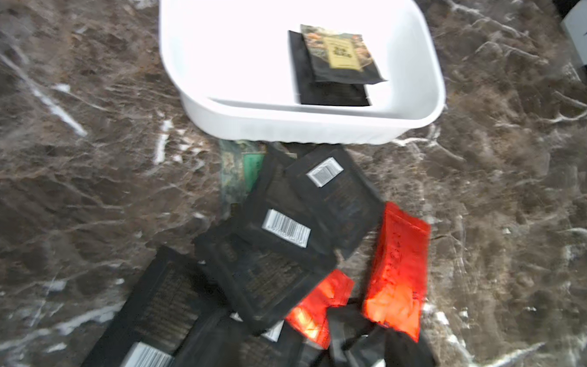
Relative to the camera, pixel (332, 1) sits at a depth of 12.5 inches.
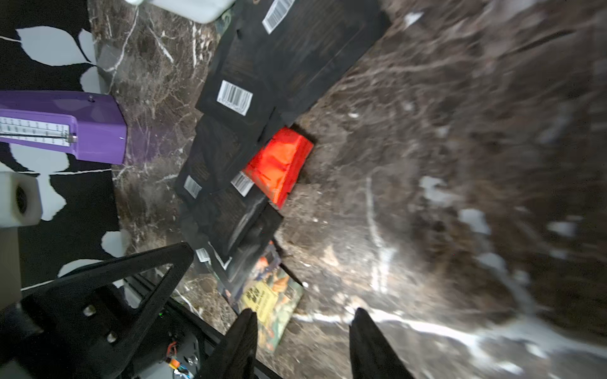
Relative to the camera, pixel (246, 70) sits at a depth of 6.2 inches.
